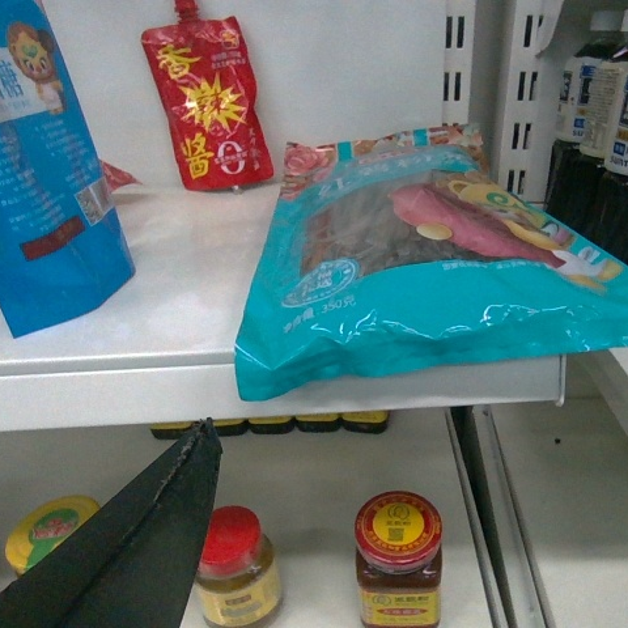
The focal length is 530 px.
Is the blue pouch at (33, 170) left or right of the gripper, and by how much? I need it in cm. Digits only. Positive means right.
-19.4
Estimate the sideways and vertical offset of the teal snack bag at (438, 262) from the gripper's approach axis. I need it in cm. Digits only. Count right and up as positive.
(1.9, -3.5)
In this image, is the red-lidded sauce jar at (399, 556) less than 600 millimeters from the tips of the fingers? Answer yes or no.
yes
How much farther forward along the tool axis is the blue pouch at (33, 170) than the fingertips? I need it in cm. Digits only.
20.7
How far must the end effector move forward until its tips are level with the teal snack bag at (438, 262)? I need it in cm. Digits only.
16.8
